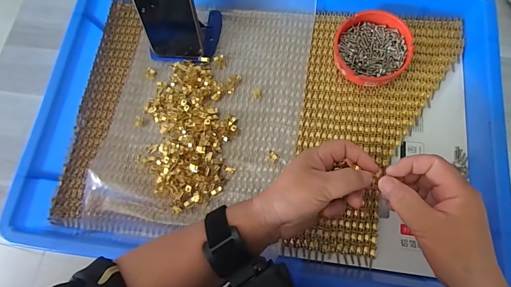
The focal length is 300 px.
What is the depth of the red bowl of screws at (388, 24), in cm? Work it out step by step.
Edges: (333, 48), (414, 48)
Real size ≈ 11.0 cm
Apparent size = 414 - 333 = 81 px
Depth = focal length * real size / apparent size = 300 * 11.0 / 81 = 40.7 cm
